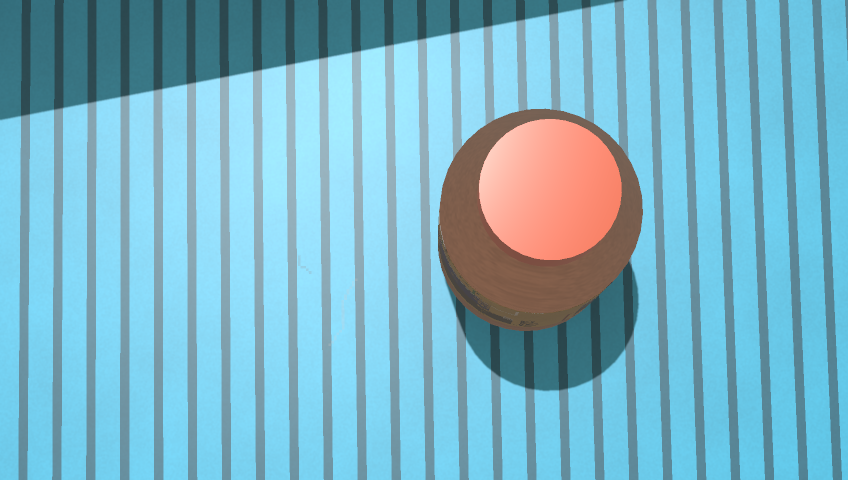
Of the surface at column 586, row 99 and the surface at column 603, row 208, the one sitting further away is the surface at column 586, row 99.
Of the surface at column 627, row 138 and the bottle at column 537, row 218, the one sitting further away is the surface at column 627, row 138.
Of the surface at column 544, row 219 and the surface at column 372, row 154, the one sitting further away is the surface at column 372, row 154.
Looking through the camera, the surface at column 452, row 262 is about 0.433 m away.
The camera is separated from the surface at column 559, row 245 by 0.394 m.
